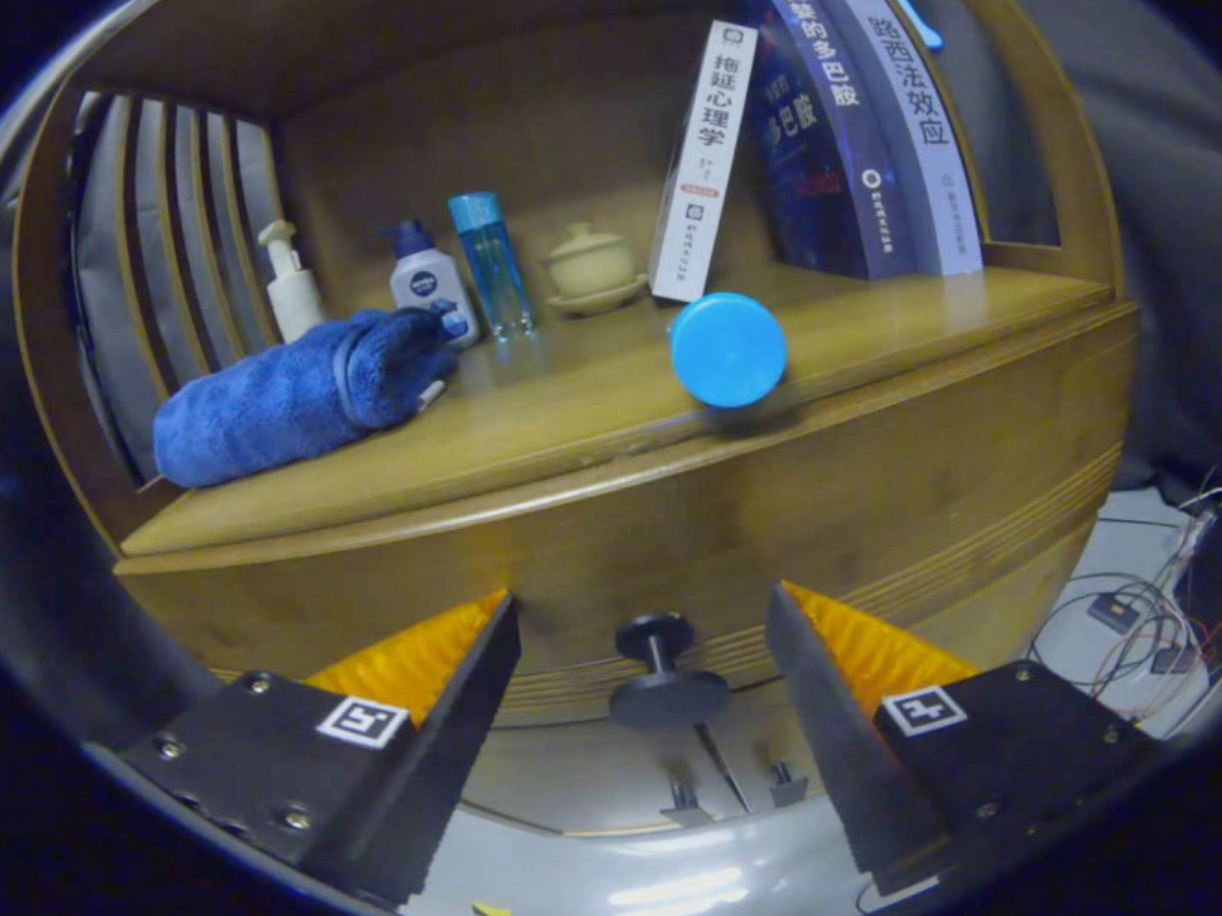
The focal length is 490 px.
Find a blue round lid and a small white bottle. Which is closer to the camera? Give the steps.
Blue round lid: pixel (727, 338), depth ≈ 12.9 cm
Small white bottle: pixel (428, 285), depth ≈ 37.4 cm
Depths: 12.9 < 37.4
Answer: blue round lid
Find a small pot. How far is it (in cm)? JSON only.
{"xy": [588, 267], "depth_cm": 35.2}
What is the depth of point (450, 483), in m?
0.137
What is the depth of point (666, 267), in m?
0.303
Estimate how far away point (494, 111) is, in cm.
37.9
